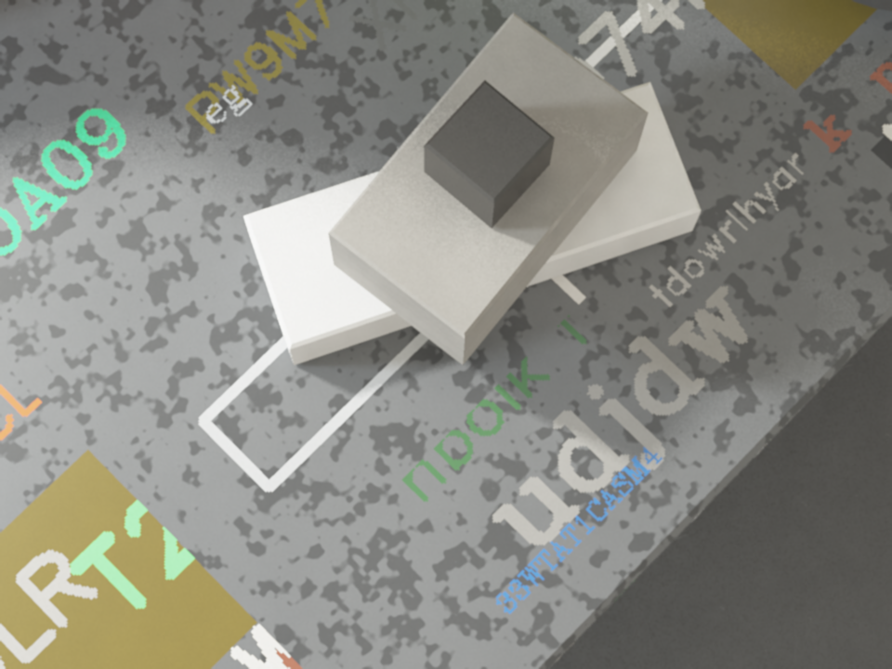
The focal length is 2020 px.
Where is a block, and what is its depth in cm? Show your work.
Pixel: (450, 243)
Opposite edges: (388, 307), (584, 66)
Span in the image = √((584 - 388)² + (307 - 66)²) = 311 px
Physical span ≈ 8.4 cm
Distance from the camera = focal length × physical span / span in the image = 2020 × 8.4 / 311 = 54.6 cm
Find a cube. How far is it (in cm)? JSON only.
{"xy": [488, 153], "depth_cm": 51.2}
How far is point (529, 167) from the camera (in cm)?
51.4
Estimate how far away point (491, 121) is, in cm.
51.4
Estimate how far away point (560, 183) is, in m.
0.535
